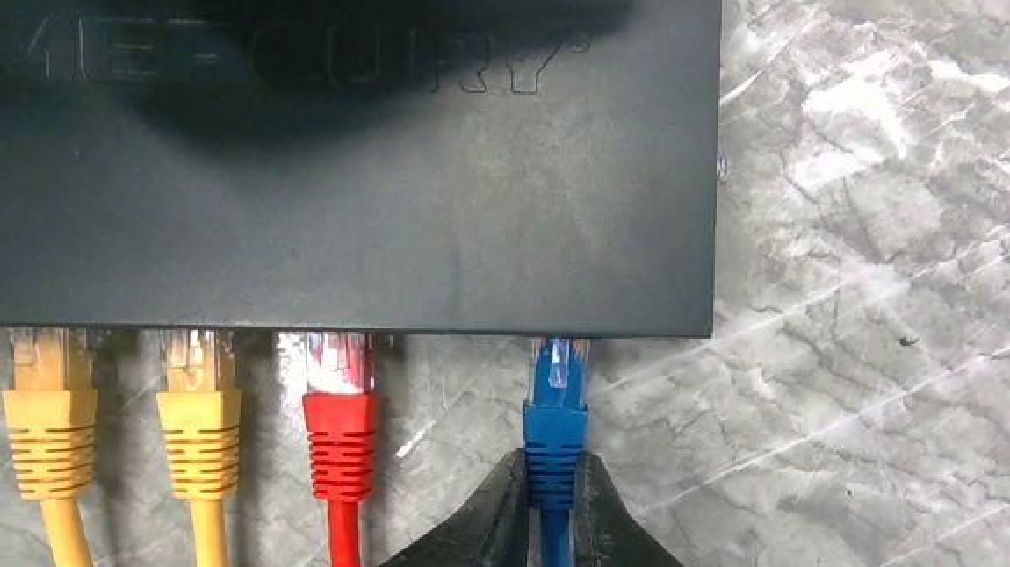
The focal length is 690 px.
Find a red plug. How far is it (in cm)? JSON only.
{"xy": [341, 402], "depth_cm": 14.1}
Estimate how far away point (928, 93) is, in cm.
15.4
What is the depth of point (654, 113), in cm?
12.8
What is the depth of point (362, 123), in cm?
12.6
